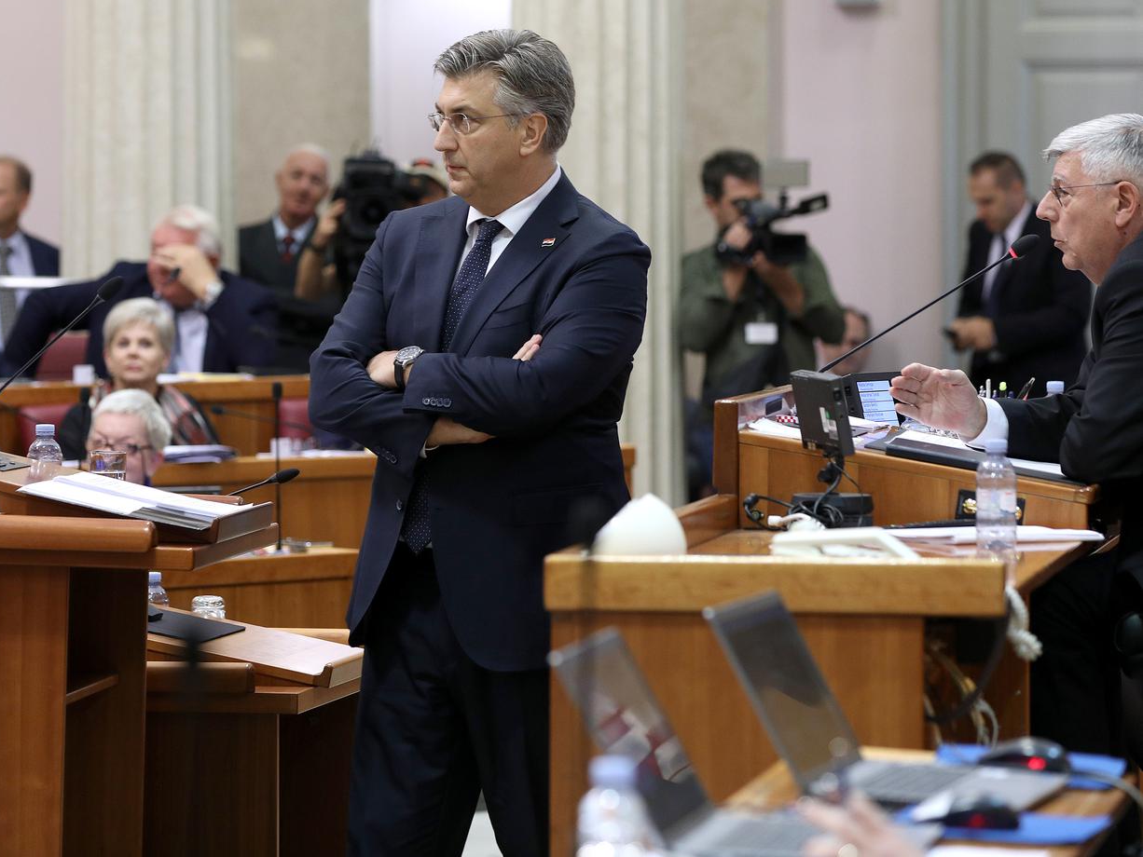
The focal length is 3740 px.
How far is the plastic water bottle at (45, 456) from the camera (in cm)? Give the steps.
Opposite edges: (43, 423), (46, 480)
Physical size parallel to the image plane ≈ 10.7 cm
Size in the image = √((46 − 43)² + (480 − 423)²) = 57 px
Depth = focal length × physical size / size in the image = 3740 × 10.7 / 57 = 702.1 cm
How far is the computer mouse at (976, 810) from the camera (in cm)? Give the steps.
Opposite edges: (941, 818), (1019, 821)
Physical size parallel to the image plane ≈ 7.6 cm
Size in the image = √((1019 − 941)² + (821 − 818)²) = 78 px
Depth = focal length × physical size / size in the image = 3740 × 7.6 / 78 = 364.4 cm
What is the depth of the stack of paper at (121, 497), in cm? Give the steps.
Opposite edges: (20, 488), (252, 508)
Physical size parallel to the image plane ≈ 34.8 cm
Size in the image = √((252 − 20)² + (508 − 488)²) = 233 px
Depth = focal length × physical size / size in the image = 3740 × 34.8 / 233 = 558.6 cm
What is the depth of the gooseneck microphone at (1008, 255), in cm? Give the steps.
Opposite edges: (826, 372), (1037, 237)
Physical size parallel to the image plane ≈ 42.7 cm
Size in the image = √((1037 − 826)² + (372 − 237)²) = 250 px
Depth = focal length × physical size / size in the image = 3740 × 42.7 / 250 = 638.8 cm
